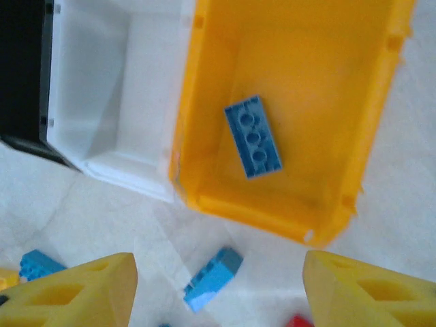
the orange-yellow bin at (204, 102) distance from lens: 19.7 centimeters
the spot at (215, 94) distance from lens: 21.1 centimeters
the spot at (409, 98) distance from lens: 20.3 centimeters
the blue lego at (213, 277) distance from lens: 24.8 centimeters
